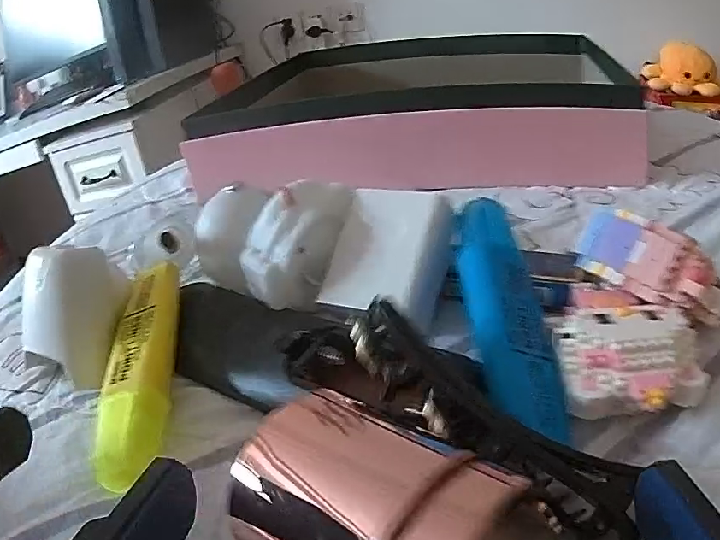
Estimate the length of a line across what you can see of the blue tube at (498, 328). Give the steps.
Physical span ≈ 2.4 cm
Opposite edges: (470, 337), (544, 314)
Span in the image = √((544 − 470)² + (337 − 314)²) = 77 px
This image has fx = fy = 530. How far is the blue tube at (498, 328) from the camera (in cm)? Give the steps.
Distance = focal length × physical span / span in the image = 530 × 2.4 / 77 = 16.5 cm
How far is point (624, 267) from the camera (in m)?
0.157
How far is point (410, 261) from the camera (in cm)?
18.0
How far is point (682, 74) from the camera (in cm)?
99.7
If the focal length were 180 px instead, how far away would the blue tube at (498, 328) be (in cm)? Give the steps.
Distance = focal length × physical span / span in the image = 180 × 2.4 / 77 = 5.6 cm
